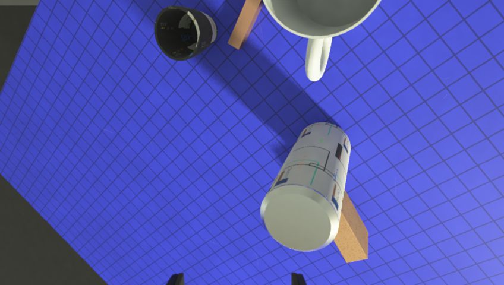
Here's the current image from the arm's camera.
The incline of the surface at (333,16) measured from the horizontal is 0 deg.
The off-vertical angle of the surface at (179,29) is 11 deg.
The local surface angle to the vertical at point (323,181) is 0 deg.
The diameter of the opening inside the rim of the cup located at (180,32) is 0.04 m.
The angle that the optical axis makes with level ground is 60 deg.
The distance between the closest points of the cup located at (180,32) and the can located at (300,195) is 0.12 m.
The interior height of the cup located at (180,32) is 0.05 m.
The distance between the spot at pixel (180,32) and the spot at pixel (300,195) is 0.21 m.
